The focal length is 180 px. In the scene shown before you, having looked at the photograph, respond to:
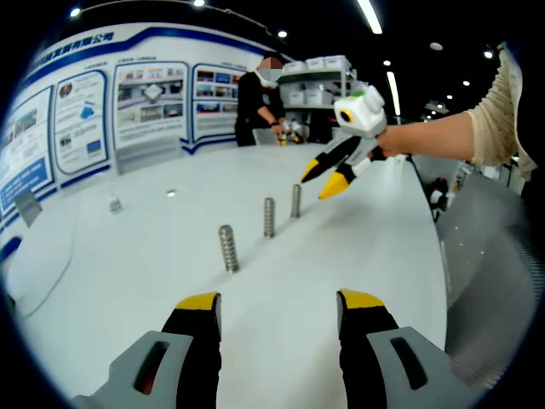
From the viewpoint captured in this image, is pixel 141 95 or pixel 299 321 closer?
pixel 299 321

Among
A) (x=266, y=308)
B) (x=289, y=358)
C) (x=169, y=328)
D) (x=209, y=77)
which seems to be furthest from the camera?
(x=209, y=77)

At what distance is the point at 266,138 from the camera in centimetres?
149.1

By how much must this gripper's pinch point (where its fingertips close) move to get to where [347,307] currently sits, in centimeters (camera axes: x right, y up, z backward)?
(3.5, 0.5, 3.3)

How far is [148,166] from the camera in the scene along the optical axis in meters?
0.810

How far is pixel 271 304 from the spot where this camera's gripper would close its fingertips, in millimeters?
52

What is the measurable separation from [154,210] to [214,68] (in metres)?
2.396

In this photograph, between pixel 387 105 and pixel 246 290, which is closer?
pixel 246 290

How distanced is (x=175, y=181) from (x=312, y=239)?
0.478 m

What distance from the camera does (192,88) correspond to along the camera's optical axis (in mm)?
1673

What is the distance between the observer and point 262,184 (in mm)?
474

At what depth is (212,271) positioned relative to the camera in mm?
192

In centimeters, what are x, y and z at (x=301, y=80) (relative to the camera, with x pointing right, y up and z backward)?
(41.9, 203.7, -233.3)

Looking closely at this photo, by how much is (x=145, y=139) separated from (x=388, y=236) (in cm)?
219.1

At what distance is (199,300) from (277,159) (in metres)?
0.776

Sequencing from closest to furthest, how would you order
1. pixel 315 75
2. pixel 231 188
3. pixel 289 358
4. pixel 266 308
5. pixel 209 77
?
pixel 289 358 → pixel 266 308 → pixel 231 188 → pixel 209 77 → pixel 315 75

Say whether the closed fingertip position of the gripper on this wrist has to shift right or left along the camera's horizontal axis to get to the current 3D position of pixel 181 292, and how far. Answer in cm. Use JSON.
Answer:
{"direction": "left", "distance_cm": 10.3}

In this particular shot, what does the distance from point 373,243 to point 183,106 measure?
2292 millimetres

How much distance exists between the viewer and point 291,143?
1520mm

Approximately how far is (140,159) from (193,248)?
884 millimetres

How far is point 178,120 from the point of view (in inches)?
67.89

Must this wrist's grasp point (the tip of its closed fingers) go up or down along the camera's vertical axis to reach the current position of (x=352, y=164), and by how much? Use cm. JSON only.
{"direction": "up", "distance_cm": 12.5}

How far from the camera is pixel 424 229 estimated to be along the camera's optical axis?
0.867 ft

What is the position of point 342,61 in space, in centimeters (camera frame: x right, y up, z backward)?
(87.7, 191.6, -165.7)

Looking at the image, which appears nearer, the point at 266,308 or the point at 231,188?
the point at 266,308

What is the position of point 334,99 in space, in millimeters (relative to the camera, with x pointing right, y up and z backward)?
(921, 1715, -2357)

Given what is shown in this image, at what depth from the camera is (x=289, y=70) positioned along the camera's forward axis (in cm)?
213.6
